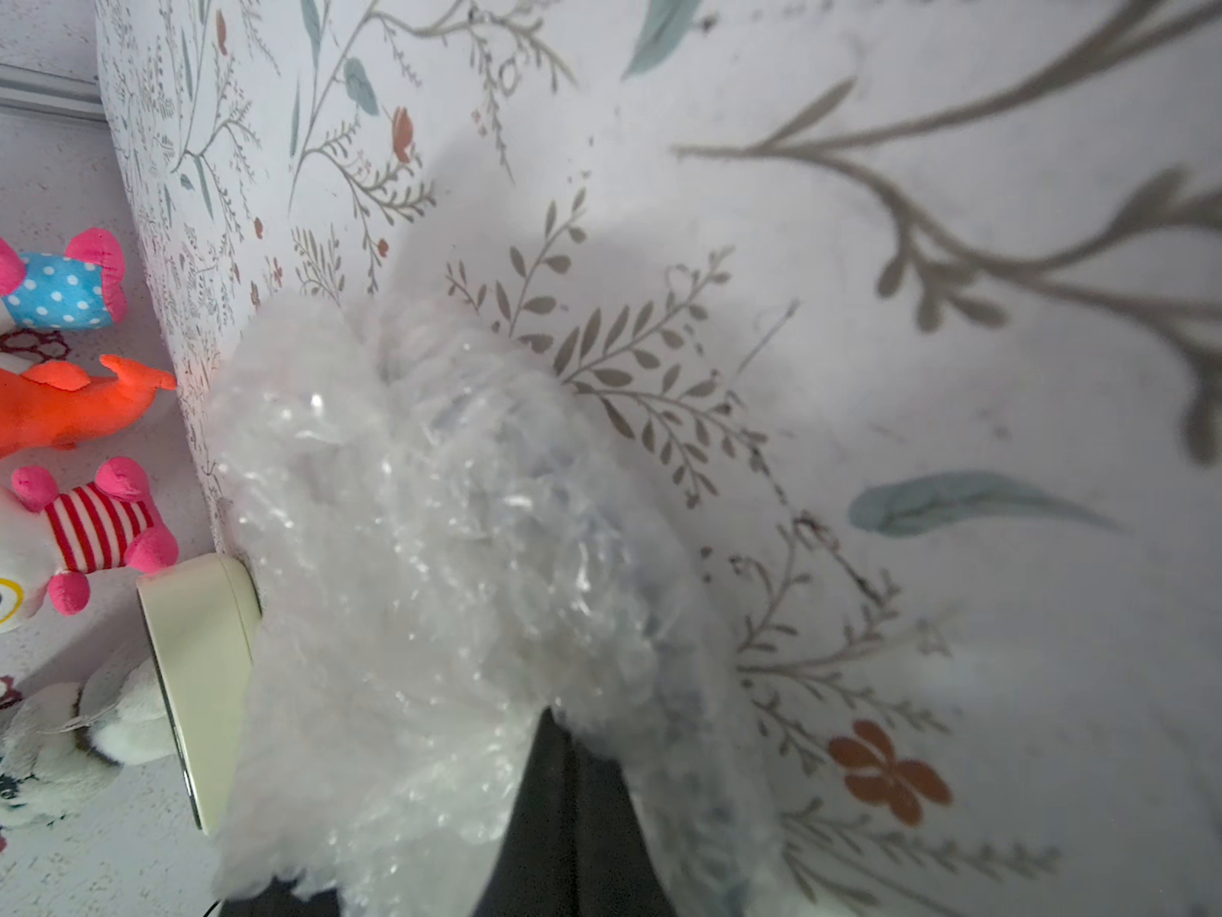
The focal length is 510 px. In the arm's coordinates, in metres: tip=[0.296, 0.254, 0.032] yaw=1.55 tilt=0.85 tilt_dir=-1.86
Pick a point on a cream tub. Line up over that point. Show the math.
Cream tub: pixel (202, 660)
Going straight down, the gripper lands at: (645, 690)
Gap right in the picture: about -0.388 m
Gap up in the picture: about -0.177 m, after correcting for the viewing angle (in raw pixels, the point is above the landing spot)
Picture right, in the arm's axes = (cos(yaw), sin(yaw)) = (cos(1.55), sin(1.55)) = (0.021, 1.000)
Picture up, in the arm's axes = (-sin(yaw), cos(yaw)) = (-1.000, 0.021)
Move = gap right * picture right + gap up * picture up = -0.388 * (0.021, 1.000) + (-0.177) * (-1.000, 0.021) = (0.169, -0.392) m
New position = tip + move = (0.296, 0.254) + (0.169, -0.392) = (0.465, -0.138) m
Distance to move = sqrt(0.169^2 + (-0.392)^2) = 0.427 m
Lined up before moving (within 0.02 m)? 0.427 >= 0.02, so no
